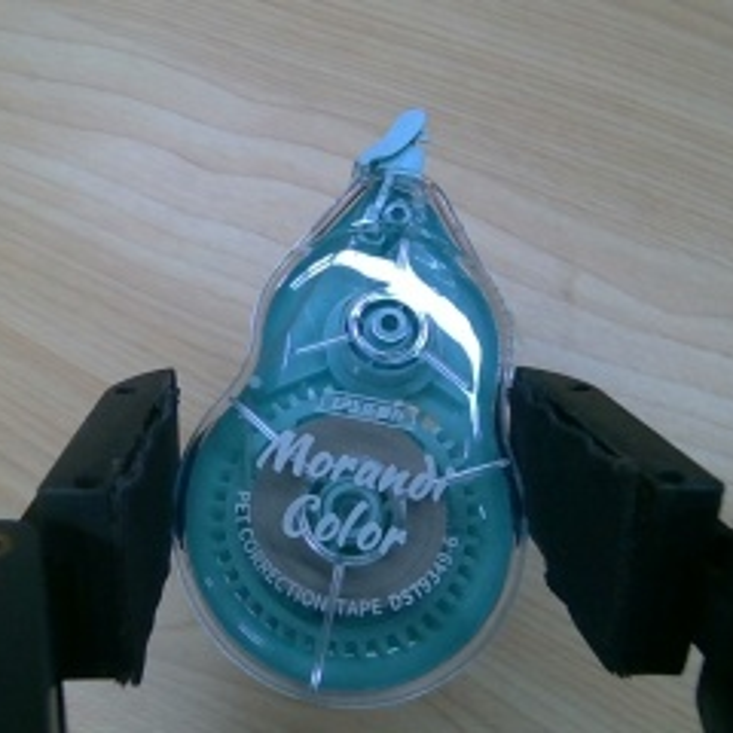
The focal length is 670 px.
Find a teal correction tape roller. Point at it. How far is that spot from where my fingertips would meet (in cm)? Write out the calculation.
Where the fingertips would meet: at (338, 404), depth: about 11.2 cm
Teal correction tape roller: at (352, 526), depth: about 8.4 cm
Ahead = object depth - fingertip depth = 8.4 - 11.2 = -2.8 cm
Right of the fingertips: about 0.0 cm
Down from the fingertips: about 1.4 cm
Total distance = sqrt(ahead^2 + right^2 + down^2) = sqrt((-2.8)^2 + 0.0^2 + 1.4^2) = 3.1 cm
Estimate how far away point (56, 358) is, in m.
0.182
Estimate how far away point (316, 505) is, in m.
0.085
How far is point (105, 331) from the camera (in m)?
0.183
